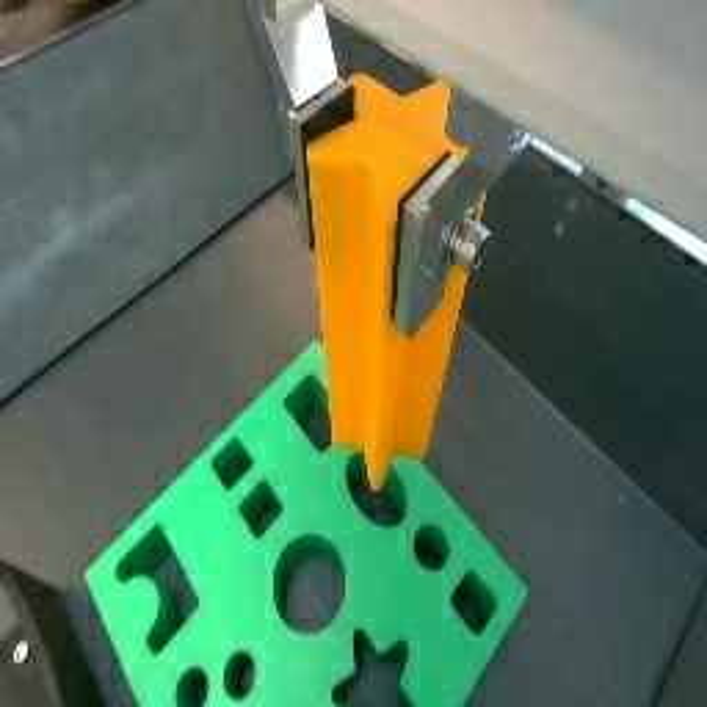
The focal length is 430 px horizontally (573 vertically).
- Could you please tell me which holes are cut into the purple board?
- The board is actually green, and its holes include round, four-sided and star-like shapes.
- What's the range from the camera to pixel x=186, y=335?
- 47.4cm.
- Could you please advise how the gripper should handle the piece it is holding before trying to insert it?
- Keep a firm, steady grip and rotate the piece until its outline lines up with the matching hole before lowering it.
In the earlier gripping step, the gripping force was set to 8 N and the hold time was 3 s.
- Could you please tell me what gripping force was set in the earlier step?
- It was 8 N.
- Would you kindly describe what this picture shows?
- A gripper with metal fingers holds a long orange star-shaped piece above a green board with variously shaped holes, on a dark grey surface.
